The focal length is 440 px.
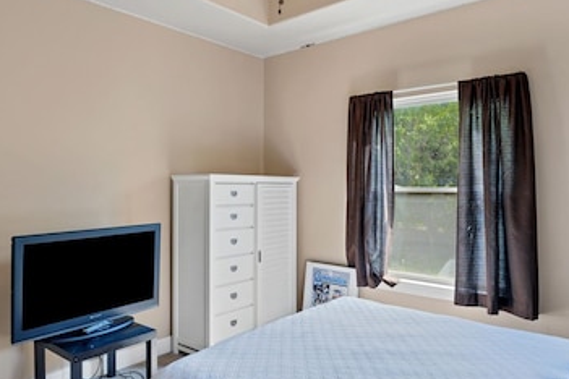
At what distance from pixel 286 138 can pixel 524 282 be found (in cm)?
231

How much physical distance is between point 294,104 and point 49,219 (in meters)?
2.33

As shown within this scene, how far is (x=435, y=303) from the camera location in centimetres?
334

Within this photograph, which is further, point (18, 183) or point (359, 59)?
point (359, 59)

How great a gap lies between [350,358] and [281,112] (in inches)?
112

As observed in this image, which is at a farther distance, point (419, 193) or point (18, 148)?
point (419, 193)

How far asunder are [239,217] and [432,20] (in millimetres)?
2073

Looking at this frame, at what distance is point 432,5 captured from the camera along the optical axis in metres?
3.24

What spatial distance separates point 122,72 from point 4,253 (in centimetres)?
150

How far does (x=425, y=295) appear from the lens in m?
3.37

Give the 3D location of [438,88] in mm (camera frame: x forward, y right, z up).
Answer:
(3305, 1119, 735)

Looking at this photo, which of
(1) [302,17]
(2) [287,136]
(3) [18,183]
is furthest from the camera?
(2) [287,136]

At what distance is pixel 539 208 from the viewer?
2.90 m

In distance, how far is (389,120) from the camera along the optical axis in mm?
3508

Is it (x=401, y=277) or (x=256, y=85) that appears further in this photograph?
(x=256, y=85)

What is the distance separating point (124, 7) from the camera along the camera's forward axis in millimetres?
3190

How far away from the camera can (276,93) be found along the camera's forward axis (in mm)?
4325

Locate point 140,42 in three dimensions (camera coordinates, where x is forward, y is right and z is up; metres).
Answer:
(3.36, -1.10, 1.11)

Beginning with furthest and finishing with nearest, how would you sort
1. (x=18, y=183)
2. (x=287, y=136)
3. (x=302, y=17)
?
(x=287, y=136), (x=302, y=17), (x=18, y=183)

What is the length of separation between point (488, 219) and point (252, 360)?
6.44 feet

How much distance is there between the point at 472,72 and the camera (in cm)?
317

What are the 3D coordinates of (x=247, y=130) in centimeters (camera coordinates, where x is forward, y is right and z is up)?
(425, -36, 56)

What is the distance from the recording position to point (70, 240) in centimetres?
259
